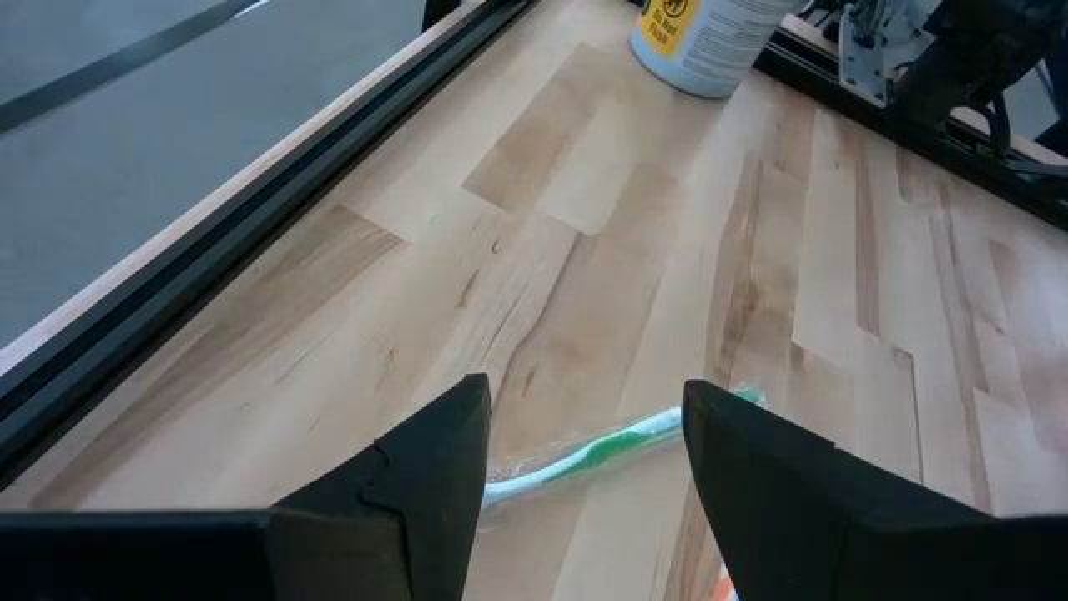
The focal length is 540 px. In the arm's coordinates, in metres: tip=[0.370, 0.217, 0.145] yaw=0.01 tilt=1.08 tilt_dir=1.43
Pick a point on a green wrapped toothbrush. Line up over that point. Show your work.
Green wrapped toothbrush: pixel (621, 449)
Where the gripper would land: (479, 570)
Gap right in the image ≈ 0.062 m
Gap up in the image ≈ 0.055 m
Image right, in the arm's axes = (cos(yaw), sin(yaw)) = (cos(0.01), sin(0.01)) = (1.000, 0.010)
Image up, in the arm's axes = (-sin(yaw), cos(yaw)) = (-0.010, 1.000)
Move = gap right · image right + gap up · image up = 0.062 · (1.000, 0.010) + 0.055 · (-0.010, 1.000) = (0.061, 0.056) m
New position = tip + move = (0.370, 0.217) + (0.061, 0.056) = (0.431, 0.273) m
Distance to move = √(0.061² + 0.056²) = 0.083 m
Lined up to begin with (within 0.02 m)? 0.083 ≥ 0.02, so no
